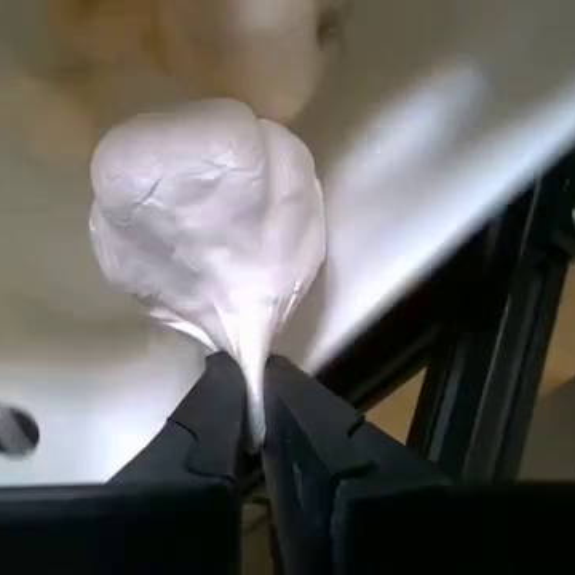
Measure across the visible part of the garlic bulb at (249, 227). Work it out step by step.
Actual span ≈ 4.7 cm
Edges: (152, 316), (313, 170)
Span in pixels = √((313 - 152)² + (316 - 170)²) = 217 px
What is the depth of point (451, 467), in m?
0.13
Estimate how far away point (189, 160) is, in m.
0.10
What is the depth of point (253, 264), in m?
0.10
